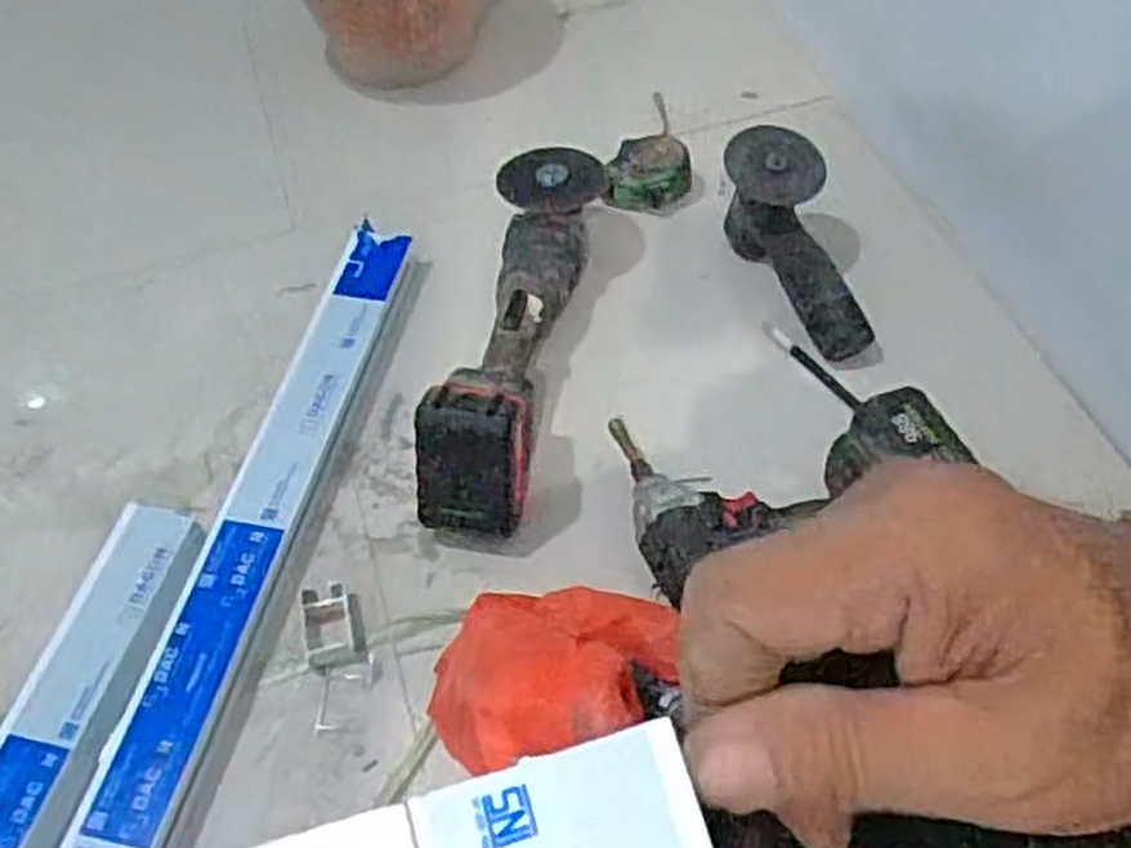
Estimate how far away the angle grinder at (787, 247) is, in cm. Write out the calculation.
Endpoints: (761, 124), (827, 361)
Real size ≈ 22.1 cm
Size in pixels = √((827 - 761)² + (361 - 124)²) = 246 px
Focal length ≈ 1030 px
Depth = focal length × real size / size in pixels = 1030 × 22.1 / 246 = 92.5 cm
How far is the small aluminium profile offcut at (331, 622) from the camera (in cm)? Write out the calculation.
Endpoints: (306, 589), (326, 673)
Real size ≈ 6.4 cm
Size in pixels = √((326 - 306)² + (673 - 589)²) = 86 px
Depth = focal length × real size / size in pixels = 1030 × 6.4 / 86 = 76.7 cm
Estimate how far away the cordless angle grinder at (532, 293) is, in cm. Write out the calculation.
Endpoints: (549, 147), (452, 532)
Real size ≈ 34.1 cm
Size in pixels = √((549 - 452)² + (532 - 147)²) = 397 px
Depth = focal length × real size / size in pixels = 1030 × 34.1 / 397 = 88.5 cm
